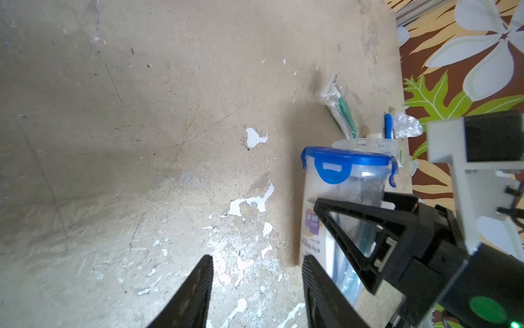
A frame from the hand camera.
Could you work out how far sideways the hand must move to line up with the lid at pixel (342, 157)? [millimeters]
right 78 millimeters
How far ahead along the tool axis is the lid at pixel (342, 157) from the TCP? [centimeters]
approx. 9.4 centimeters
